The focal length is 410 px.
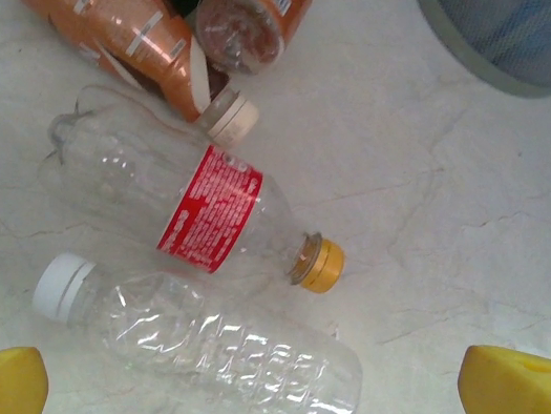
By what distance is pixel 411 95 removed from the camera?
1.116 feet

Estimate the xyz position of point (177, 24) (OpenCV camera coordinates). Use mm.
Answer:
(-54, -100, 223)

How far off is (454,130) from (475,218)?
7.4 centimetres

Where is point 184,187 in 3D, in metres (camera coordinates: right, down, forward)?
(-0.042, -0.009, 0.185)

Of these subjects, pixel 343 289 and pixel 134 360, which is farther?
pixel 343 289

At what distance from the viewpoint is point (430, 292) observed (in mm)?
294

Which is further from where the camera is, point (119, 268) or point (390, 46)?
point (390, 46)

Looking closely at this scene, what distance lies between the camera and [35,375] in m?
0.085

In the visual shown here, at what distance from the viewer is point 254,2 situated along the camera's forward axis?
22.5cm

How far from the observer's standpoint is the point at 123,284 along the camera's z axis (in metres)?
0.186

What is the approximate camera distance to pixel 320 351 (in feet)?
0.642

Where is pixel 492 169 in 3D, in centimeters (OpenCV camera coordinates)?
(17.9, -3.1, 35.1)

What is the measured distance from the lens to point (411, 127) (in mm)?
330

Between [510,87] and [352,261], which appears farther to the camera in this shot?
[510,87]

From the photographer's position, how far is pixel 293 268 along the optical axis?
222mm

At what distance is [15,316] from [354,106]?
25.8 centimetres

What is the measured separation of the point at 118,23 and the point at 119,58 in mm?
17

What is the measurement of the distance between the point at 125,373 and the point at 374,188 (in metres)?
0.201

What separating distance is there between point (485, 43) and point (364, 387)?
0.287 m

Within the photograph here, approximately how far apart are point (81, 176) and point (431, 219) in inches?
9.57

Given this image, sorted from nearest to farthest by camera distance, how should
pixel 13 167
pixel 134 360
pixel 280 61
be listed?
pixel 134 360 → pixel 13 167 → pixel 280 61

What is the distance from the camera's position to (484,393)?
3.44 inches

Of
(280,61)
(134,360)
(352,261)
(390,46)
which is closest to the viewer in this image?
(134,360)
